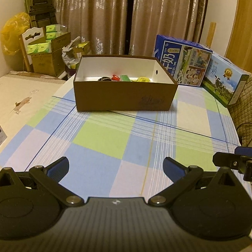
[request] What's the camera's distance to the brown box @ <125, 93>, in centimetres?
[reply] About 45.2 centimeters.
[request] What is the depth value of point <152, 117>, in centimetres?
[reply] About 50.4 centimeters.
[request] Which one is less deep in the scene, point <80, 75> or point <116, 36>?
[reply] Point <80, 75>.
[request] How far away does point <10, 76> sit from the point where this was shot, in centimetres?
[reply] About 115.3 centimeters.
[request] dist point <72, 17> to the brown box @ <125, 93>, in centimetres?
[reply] About 174.4 centimeters.
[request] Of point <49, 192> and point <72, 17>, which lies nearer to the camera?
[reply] Point <49, 192>.
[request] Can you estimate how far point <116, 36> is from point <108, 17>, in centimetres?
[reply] About 26.2 centimeters.
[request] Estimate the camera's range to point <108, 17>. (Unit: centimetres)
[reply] About 134.0 centimeters.
